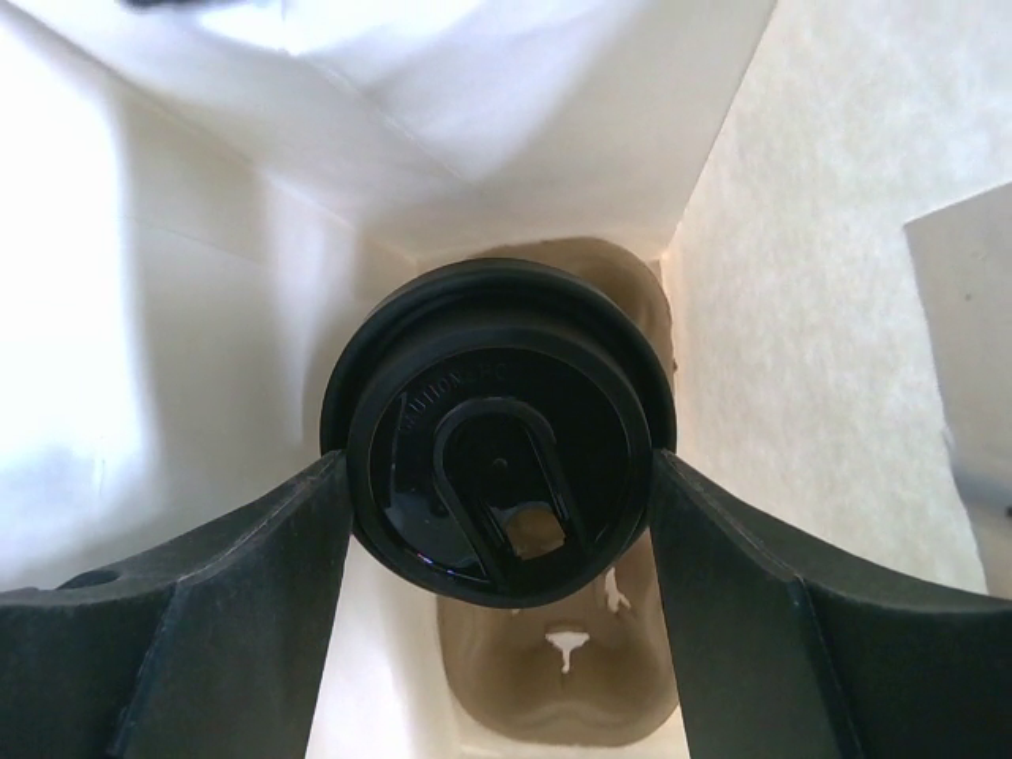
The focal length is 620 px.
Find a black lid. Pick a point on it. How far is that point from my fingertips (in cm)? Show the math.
Where the fingertips would meet: pixel (500, 466), depth ≈ 14.9 cm
Black lid: pixel (497, 404), depth ≈ 13.5 cm
Ahead = object depth − fingertip depth = 13.5 − 14.9 = -1.4 cm
Right of the fingertips ≈ -0.1 cm
Down from the fingertips ≈ -1.5 cm
Straight-line distance = √(ahead² + right² + down²) = √((-1.4)² + (-0.1)² + (-1.5)²) = 2.1 cm
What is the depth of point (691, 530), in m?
0.112
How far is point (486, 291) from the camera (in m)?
0.140
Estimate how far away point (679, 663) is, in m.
0.121
